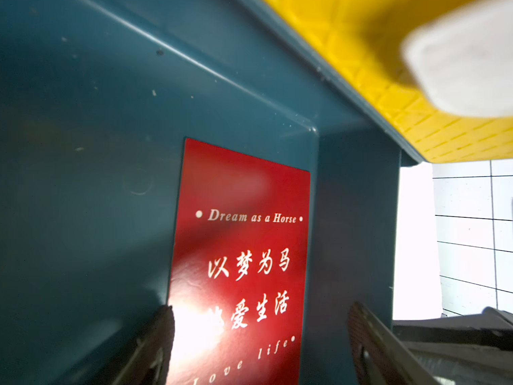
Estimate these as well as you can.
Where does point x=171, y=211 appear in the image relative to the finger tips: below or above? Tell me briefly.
In the image, point x=171, y=211 is above the finger tips.

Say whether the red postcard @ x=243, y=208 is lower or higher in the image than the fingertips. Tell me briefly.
In the image, the red postcard @ x=243, y=208 appears higher than the fingertips.

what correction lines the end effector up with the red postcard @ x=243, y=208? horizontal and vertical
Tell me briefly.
Roughly 0.2 inches to the left and 0.8 inches up.

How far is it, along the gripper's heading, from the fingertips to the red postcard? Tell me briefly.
Estimated 1.8 inches.

